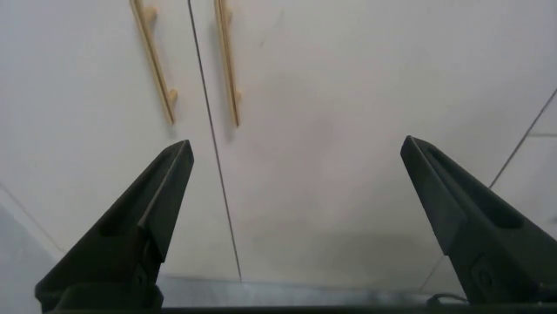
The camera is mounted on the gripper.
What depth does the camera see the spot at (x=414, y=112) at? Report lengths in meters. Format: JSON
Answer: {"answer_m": 0.333}
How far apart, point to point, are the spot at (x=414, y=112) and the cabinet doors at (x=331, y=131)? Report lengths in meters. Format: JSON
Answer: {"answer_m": 0.099}
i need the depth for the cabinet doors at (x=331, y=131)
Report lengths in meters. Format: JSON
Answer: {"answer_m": 0.359}
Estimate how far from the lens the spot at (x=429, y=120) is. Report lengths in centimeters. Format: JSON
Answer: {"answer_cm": 33.9}
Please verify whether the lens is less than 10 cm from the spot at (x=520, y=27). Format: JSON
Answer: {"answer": false}
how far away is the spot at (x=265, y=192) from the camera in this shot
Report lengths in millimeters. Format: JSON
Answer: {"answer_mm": 447}
